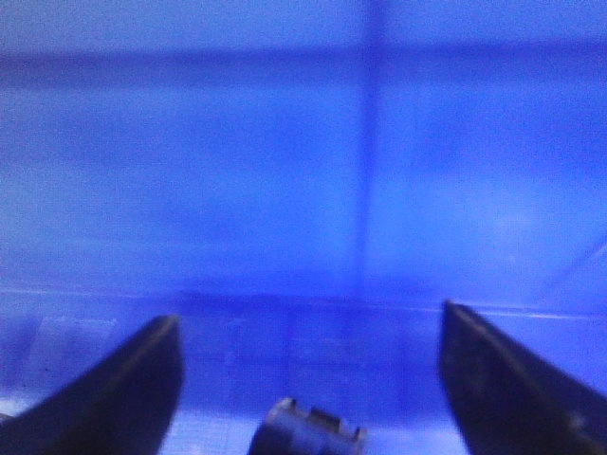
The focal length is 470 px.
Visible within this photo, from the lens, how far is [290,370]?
0.592 feet

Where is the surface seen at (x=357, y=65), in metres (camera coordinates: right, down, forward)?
(0.010, -0.027, 0.085)

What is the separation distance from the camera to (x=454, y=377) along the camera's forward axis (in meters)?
0.106

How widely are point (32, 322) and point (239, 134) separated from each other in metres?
0.148

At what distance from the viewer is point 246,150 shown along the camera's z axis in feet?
0.355

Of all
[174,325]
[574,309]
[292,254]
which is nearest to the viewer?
[174,325]

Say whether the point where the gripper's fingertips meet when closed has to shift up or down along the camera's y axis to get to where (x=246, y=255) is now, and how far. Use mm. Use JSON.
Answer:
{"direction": "up", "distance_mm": 19}

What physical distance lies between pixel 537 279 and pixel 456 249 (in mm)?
38

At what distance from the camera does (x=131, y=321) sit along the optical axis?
0.193 metres

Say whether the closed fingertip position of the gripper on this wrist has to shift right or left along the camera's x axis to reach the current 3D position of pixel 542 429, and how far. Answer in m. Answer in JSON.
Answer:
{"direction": "right", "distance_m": 0.033}

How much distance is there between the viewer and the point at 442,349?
0.376ft

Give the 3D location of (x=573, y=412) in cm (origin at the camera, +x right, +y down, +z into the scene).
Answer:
(4.0, 2.9, 6.9)

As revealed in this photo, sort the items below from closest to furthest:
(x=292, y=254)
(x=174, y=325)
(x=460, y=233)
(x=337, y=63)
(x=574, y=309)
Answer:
1. (x=337, y=63)
2. (x=174, y=325)
3. (x=460, y=233)
4. (x=292, y=254)
5. (x=574, y=309)

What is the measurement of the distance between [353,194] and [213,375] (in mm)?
102

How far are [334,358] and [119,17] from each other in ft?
0.466

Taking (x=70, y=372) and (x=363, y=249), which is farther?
(x=70, y=372)

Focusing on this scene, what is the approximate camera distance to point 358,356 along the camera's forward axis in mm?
181

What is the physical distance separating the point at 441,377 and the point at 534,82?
72 mm

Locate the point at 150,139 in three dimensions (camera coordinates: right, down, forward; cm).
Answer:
(-3.4, -1.8, 10.7)

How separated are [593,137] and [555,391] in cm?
5.3

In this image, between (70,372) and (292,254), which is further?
(70,372)

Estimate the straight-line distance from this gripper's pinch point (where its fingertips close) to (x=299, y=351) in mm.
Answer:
70

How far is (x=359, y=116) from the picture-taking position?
0.315 ft

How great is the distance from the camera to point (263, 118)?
98mm

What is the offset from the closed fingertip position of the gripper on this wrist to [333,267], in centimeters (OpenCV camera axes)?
(0.9, -1.4, 4.9)

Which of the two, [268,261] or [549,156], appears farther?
[268,261]

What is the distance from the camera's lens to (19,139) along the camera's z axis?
111mm
